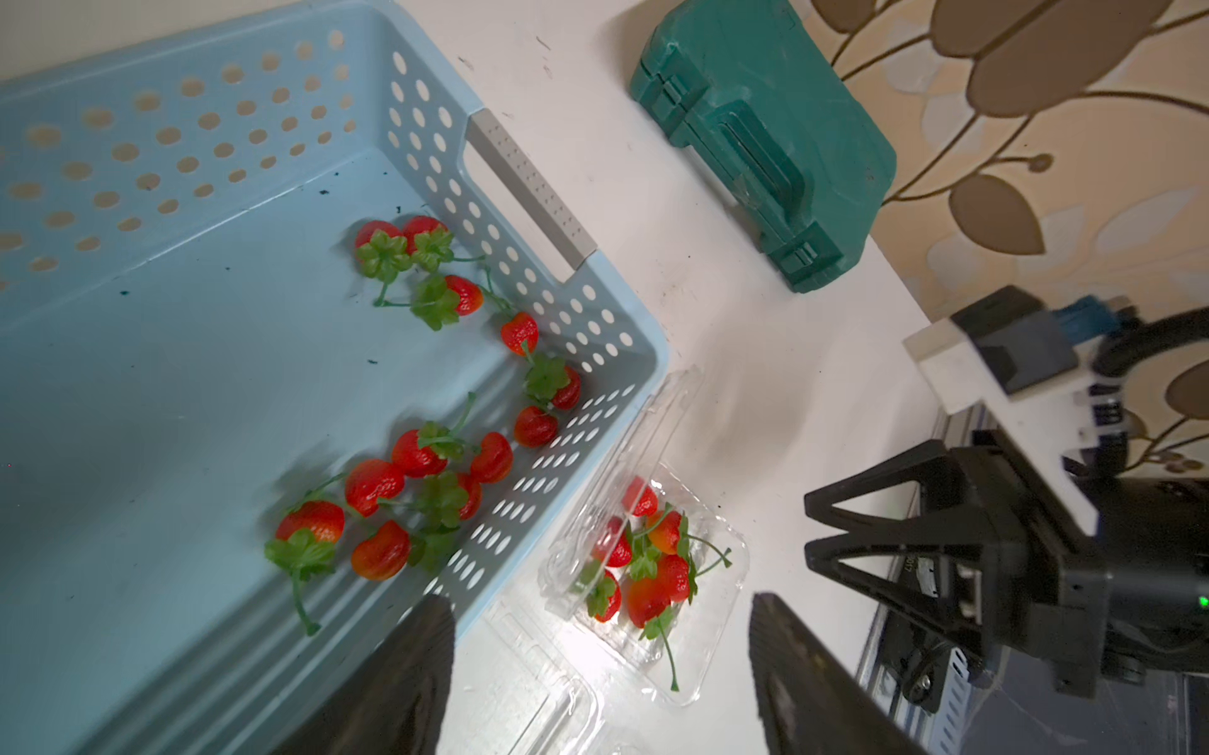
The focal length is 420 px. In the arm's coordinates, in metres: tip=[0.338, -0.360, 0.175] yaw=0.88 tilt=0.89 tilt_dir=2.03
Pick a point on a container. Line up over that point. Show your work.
Container: pixel (585, 536)
Going straight down, the gripper lands at: (515, 578)
Offset right in the picture: about 0.066 m
Offset up in the picture: about 0.011 m
Picture right, in the arm's axes = (cos(yaw), sin(yaw)) = (cos(0.88), sin(0.88)) = (0.637, 0.771)
Picture up, in the arm's axes = (-sin(yaw), cos(yaw)) = (-0.771, 0.637)
Move = offset right * picture right + offset up * picture up = 0.066 * (0.637, 0.771) + 0.011 * (-0.771, 0.637) = (0.034, 0.058) m
Target = tip + move = (0.338, -0.360) + (0.034, 0.058) = (0.372, -0.302) m
Distance to move = sqrt(0.034^2 + 0.058^2) = 0.067 m
Lined up before moving (within 0.02 m)? 0.067 >= 0.02, so no
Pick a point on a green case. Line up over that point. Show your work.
Green case: pixel (737, 85)
Going straight down, the gripper lands at: (515, 578)
Offset right in the picture: about 0.157 m
Offset up in the picture: about 0.322 m
Picture right, in the arm's axes = (cos(yaw), sin(yaw)) = (cos(0.88), sin(0.88)) = (0.637, 0.771)
Picture up, in the arm's axes = (-sin(yaw), cos(yaw)) = (-0.771, 0.637)
Move = offset right * picture right + offset up * picture up = 0.157 * (0.637, 0.771) + 0.322 * (-0.771, 0.637) = (-0.148, 0.326) m
Target = tip + move = (0.338, -0.360) + (-0.148, 0.326) = (0.190, -0.034) m
Distance to move = sqrt((-0.148)^2 + 0.326^2) = 0.358 m
Lined up before moving (within 0.02 m)? 0.358 >= 0.02, so no
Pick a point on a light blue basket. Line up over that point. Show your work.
Light blue basket: pixel (208, 368)
Going straight down, the gripper lands at: (515, 578)
Offset right in the picture: about -0.128 m
Offset up in the picture: about 0.081 m
Picture right, in the arm's axes = (cos(yaw), sin(yaw)) = (cos(0.88), sin(0.88)) = (0.637, 0.771)
Picture up, in the arm's axes = (-sin(yaw), cos(yaw)) = (-0.771, 0.637)
Move = offset right * picture right + offset up * picture up = -0.128 * (0.637, 0.771) + 0.081 * (-0.771, 0.637) = (-0.144, -0.047) m
Target = tip + move = (0.338, -0.360) + (-0.144, -0.047) = (0.194, -0.407) m
Distance to move = sqrt((-0.144)^2 + (-0.047)^2) = 0.151 m
Lined up before moving (within 0.02 m)? 0.151 >= 0.02, so no
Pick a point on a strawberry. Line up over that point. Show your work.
Strawberry: pixel (380, 557)
Going straight down, the gripper lands at: (515, 578)
Offset right in the picture: about -0.046 m
Offset up in the picture: about 0.004 m
Picture right, in the arm's axes = (cos(yaw), sin(yaw)) = (cos(0.88), sin(0.88)) = (0.637, 0.771)
Picture up, in the arm's axes = (-sin(yaw), cos(yaw)) = (-0.771, 0.637)
Move = offset right * picture right + offset up * picture up = -0.046 * (0.637, 0.771) + 0.004 * (-0.771, 0.637) = (-0.032, -0.033) m
Target = tip + move = (0.338, -0.360) + (-0.032, -0.033) = (0.306, -0.393) m
Distance to move = sqrt((-0.032)^2 + (-0.033)^2) = 0.046 m
Lined up before moving (within 0.02 m)? 0.046 >= 0.02, so no
